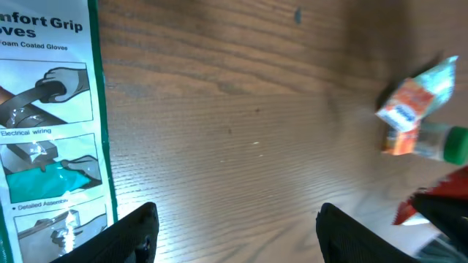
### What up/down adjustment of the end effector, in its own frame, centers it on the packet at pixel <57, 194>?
3.4 centimeters down

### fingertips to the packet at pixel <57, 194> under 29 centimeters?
Yes

